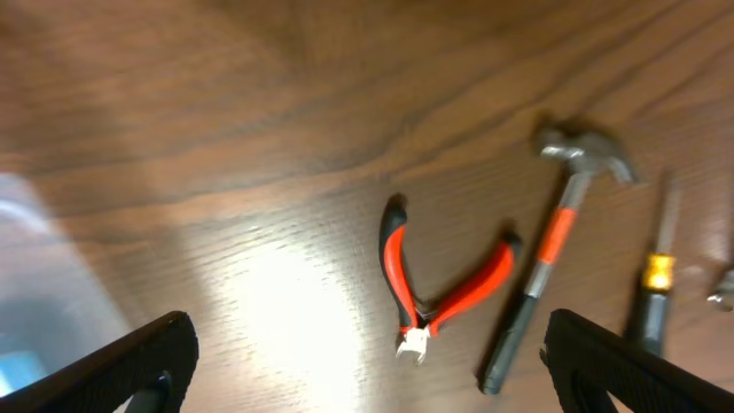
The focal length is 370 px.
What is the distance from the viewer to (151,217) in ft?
0.66

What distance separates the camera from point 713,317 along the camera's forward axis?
264mm

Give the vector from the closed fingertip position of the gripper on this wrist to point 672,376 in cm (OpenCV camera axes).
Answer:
(5.0, -0.7, -3.6)

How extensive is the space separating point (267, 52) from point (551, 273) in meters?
0.21

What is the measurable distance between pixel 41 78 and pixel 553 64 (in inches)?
10.09

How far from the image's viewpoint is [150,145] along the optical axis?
0.624 ft

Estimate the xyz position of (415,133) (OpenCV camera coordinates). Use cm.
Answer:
(2.8, -3.9, 20.2)

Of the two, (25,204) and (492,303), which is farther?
(492,303)

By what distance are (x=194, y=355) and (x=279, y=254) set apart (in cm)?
11.8

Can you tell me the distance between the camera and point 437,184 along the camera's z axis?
0.21 m

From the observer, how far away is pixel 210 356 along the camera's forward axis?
0.768ft

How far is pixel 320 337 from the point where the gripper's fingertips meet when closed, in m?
0.15

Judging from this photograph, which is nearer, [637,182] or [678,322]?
[637,182]

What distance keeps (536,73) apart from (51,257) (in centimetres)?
28.3

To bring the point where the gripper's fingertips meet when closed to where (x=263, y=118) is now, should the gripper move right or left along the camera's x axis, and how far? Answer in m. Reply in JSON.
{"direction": "left", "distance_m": 0.052}

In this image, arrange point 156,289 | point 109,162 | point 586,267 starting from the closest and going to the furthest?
1. point 109,162
2. point 156,289
3. point 586,267

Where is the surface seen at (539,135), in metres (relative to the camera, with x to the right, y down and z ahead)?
(0.099, -0.039, 0.208)

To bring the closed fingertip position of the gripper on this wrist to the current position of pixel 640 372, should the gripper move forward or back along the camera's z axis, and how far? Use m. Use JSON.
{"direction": "back", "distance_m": 0.033}

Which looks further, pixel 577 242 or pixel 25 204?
pixel 577 242

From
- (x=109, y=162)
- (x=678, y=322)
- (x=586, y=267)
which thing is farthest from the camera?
(x=678, y=322)

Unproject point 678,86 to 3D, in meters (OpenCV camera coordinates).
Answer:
(0.178, -0.067, 0.208)

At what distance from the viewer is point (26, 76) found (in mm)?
175

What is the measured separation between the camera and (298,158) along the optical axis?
20.0 centimetres

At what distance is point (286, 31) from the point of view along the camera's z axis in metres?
0.18

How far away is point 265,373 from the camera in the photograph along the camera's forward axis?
24.2cm

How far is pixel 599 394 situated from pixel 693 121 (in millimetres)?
216

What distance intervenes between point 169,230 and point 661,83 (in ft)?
0.94
